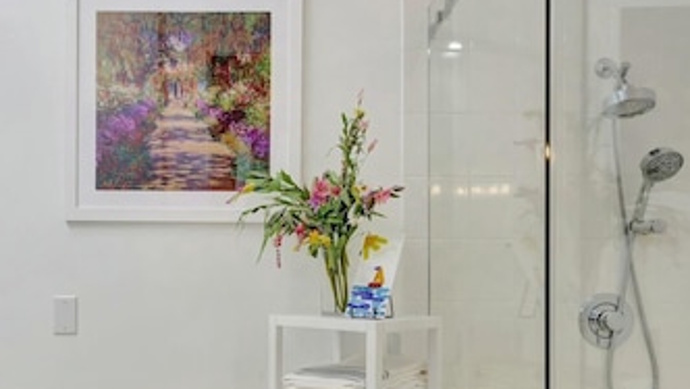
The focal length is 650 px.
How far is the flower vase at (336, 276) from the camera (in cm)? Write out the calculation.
Edge pixels: (334, 242), (343, 313)
Actual span ≈ 19.5 cm
Apparent span = √((343 - 334)² + (313 - 242)²) = 72 px
Depth = focal length · actual span / apparent span = 650 · 19.5 / 72 = 176.0 cm
